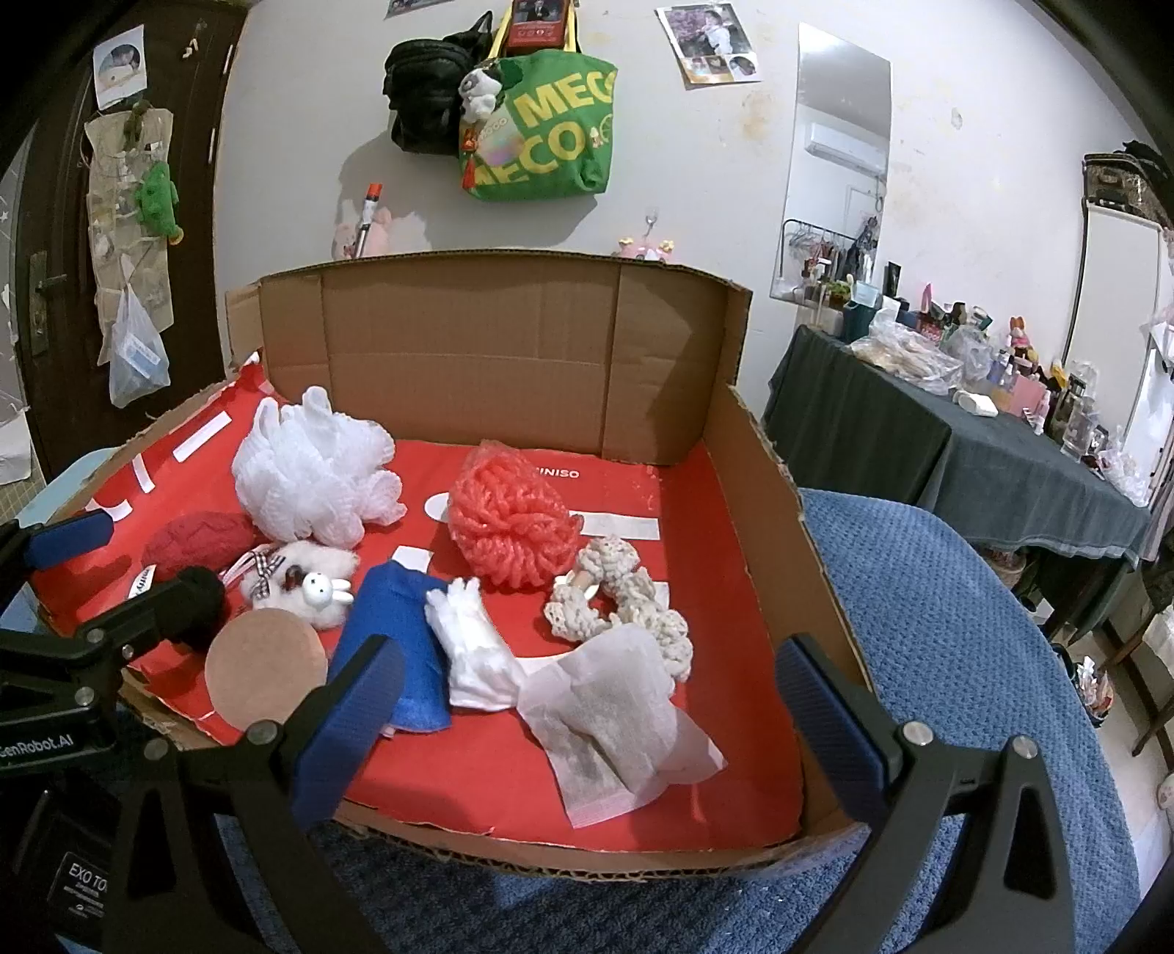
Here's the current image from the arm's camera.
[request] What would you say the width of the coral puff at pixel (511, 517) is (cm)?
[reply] approx. 6.4 centimetres
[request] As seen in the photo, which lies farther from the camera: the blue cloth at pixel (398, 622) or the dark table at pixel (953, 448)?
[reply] the dark table
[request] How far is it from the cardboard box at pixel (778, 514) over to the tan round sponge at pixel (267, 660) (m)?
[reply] approx. 0.205 metres
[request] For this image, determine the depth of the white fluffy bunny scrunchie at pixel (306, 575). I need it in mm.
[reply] approx. 175 millimetres
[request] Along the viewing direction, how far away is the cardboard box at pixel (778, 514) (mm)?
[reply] approx. 162 millimetres
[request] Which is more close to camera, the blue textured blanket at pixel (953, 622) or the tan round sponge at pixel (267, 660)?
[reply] the tan round sponge
